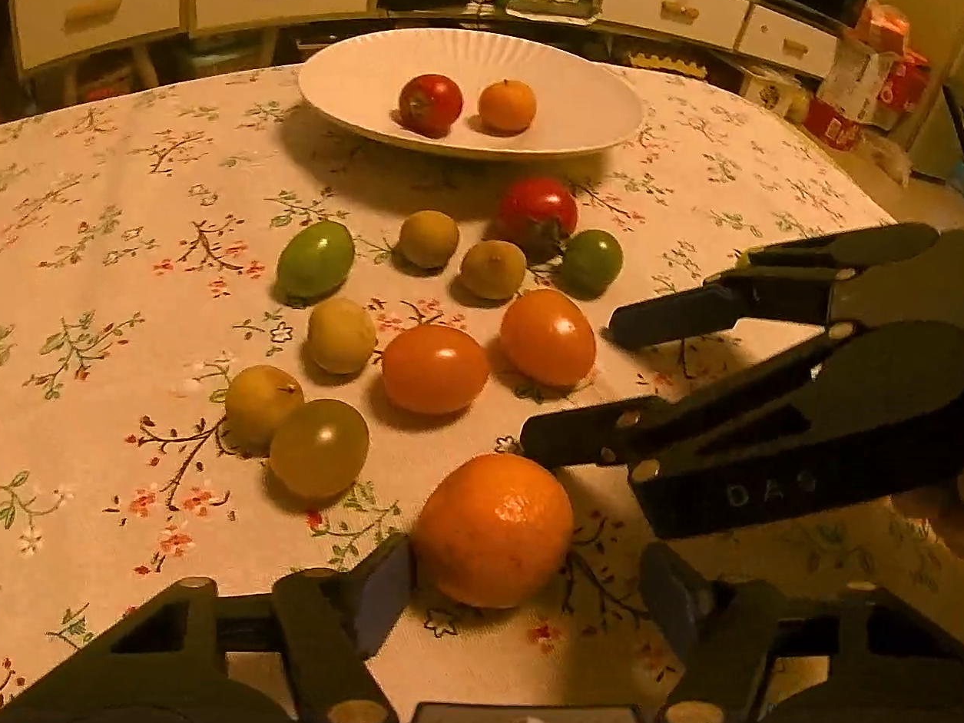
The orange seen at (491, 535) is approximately 4.3 cm in width.
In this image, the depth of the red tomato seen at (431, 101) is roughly 29.0 cm.
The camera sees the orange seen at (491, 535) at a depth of 13.9 cm.
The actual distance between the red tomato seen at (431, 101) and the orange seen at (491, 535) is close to 26.3 cm.
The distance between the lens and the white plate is 30.6 cm.
